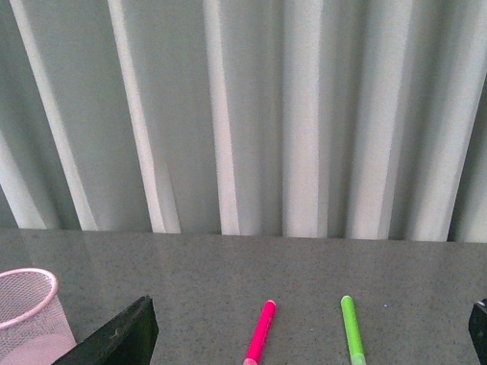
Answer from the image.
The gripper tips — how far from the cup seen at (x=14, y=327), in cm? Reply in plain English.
roughly 33.4 cm
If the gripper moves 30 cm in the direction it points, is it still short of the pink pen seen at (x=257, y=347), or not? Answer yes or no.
no
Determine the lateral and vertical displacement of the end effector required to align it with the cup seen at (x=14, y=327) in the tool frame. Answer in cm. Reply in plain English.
In the gripper's own frame, pointing the fingers straight at the cup seen at (x=14, y=327) calls for a shift of 23.5 cm left and 17.3 cm down.
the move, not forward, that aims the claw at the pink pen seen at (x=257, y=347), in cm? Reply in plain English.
2.8 cm left and 26.3 cm down in the end effector's frame.
